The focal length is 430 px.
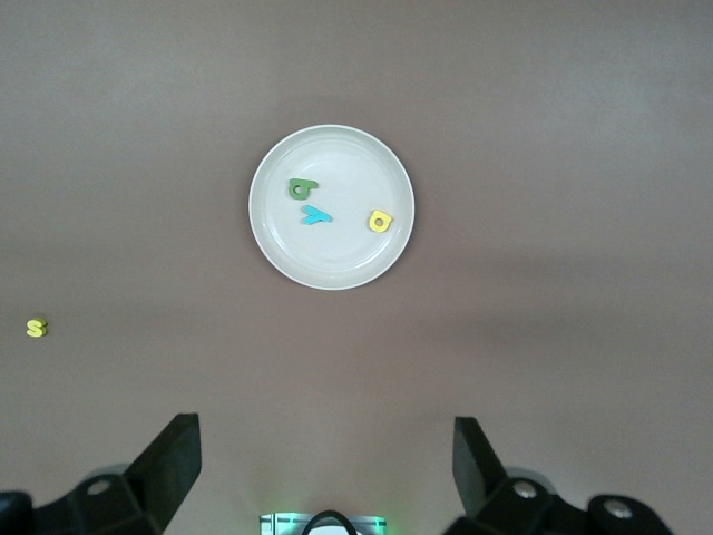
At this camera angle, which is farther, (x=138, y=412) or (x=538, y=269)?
(x=138, y=412)

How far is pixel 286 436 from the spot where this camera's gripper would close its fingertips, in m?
0.51

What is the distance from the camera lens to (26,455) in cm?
63.3

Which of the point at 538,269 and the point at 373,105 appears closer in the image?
the point at 373,105

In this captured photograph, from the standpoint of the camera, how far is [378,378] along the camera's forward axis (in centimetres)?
60.4

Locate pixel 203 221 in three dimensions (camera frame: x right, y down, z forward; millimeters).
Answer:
(-197, -61, 544)

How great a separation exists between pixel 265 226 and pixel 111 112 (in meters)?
0.23

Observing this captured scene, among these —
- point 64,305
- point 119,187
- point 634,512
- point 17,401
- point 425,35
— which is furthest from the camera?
point 17,401

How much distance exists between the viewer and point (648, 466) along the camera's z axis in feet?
2.11

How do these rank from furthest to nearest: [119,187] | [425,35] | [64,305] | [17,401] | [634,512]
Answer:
[17,401], [64,305], [119,187], [425,35], [634,512]

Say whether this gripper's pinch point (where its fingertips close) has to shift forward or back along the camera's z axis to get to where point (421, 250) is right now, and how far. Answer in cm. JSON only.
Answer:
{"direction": "forward", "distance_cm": 39.2}

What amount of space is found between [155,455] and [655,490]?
79.4 centimetres

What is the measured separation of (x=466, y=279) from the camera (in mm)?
566

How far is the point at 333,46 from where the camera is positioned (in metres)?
0.49

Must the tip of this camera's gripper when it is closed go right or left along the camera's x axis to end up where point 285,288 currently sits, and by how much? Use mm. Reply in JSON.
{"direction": "left", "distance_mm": 86}

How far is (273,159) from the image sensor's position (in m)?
0.51

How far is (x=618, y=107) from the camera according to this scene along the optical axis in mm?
512

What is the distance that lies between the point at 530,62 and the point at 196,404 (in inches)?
24.51

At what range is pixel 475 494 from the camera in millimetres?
120

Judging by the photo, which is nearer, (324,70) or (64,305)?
(324,70)

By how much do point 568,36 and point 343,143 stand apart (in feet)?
0.94

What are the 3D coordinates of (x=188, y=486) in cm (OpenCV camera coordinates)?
(-5.5, 7.0, 13.8)

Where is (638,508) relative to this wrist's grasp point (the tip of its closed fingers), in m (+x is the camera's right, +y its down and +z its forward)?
(0.073, -0.007, -0.069)

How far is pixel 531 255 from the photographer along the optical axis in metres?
0.56

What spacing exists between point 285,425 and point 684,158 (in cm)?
63.2

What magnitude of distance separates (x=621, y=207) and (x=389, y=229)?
29.7cm

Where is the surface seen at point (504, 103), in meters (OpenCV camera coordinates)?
(0.172, -0.197, 0.510)
